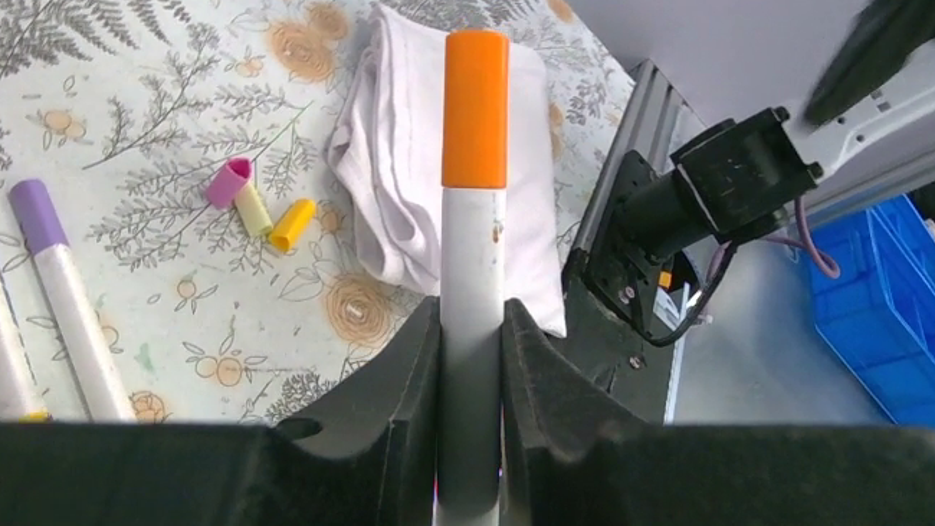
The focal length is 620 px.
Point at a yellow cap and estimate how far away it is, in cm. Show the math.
Position in the image: (282, 237)
Opposite edges: (276, 247), (309, 199)
Size in pixels = √((309 - 276)² + (247 - 199)²) = 58 px
Real size ≈ 3.1 cm
Distance = focal length · real size / size in pixels = 620 · 3.1 / 58 = 33.1 cm
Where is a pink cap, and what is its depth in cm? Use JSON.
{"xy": [230, 178], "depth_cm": 28.6}
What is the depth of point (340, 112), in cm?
38.7
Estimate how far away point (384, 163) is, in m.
0.365
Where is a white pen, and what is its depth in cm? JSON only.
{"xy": [95, 370], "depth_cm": 23.1}
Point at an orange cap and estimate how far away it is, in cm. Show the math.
Position in the image: (476, 49)
Opposite edges: (474, 188), (477, 31)
Size in pixels = √((477 - 474)² + (188 - 31)²) = 157 px
Real size ≈ 3.0 cm
Distance = focal length · real size / size in pixels = 620 · 3.0 / 157 = 11.8 cm
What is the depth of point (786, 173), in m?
0.434
